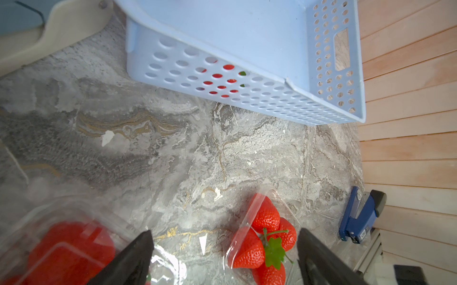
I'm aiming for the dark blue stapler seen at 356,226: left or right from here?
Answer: right
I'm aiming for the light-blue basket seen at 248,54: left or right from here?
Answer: right
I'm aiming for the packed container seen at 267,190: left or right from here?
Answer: right
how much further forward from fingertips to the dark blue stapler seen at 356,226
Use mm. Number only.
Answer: 172
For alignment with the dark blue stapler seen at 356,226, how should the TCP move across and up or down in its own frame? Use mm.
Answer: right: 285, then down: 214
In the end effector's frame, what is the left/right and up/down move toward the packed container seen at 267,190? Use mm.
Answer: right: 62, then down: 70
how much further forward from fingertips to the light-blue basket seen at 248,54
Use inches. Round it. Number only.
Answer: 8
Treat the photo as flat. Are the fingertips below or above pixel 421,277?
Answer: above
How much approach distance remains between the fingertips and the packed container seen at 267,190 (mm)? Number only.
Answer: 116
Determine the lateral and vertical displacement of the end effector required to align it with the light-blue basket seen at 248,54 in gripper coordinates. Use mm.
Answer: right: 34, then up: 93
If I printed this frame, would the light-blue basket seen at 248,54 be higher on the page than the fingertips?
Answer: yes
